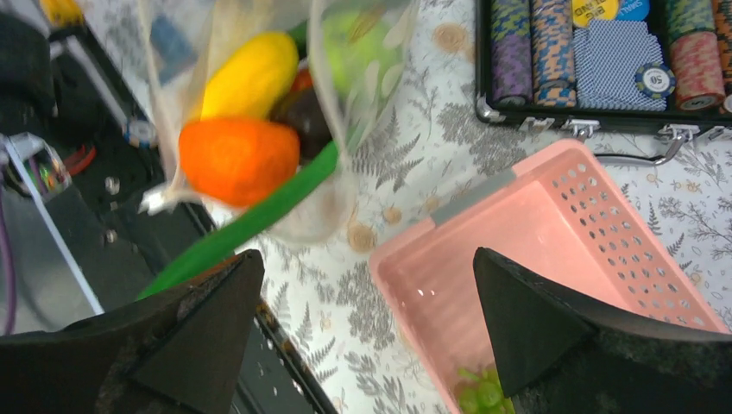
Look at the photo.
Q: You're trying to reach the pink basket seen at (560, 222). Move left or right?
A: right
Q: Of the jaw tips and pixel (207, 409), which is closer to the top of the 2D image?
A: the jaw tips
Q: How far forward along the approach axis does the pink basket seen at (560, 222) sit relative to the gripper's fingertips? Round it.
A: 15 centimetres
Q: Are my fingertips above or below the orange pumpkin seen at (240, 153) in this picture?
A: below
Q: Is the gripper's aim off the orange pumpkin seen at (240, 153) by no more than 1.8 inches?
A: no
